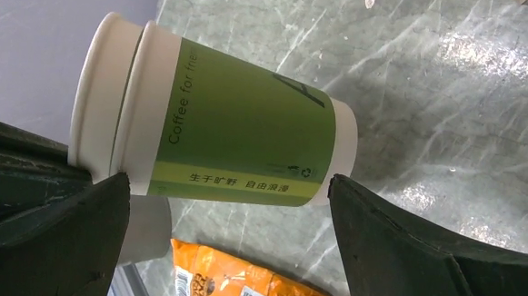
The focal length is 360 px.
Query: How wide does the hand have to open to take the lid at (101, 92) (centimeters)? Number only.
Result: 1.6
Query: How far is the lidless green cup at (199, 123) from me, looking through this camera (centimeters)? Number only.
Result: 14.6
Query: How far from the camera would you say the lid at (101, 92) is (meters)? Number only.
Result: 0.135
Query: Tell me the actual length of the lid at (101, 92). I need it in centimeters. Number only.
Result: 6.6
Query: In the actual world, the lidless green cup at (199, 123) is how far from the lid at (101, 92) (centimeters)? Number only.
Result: 3.9
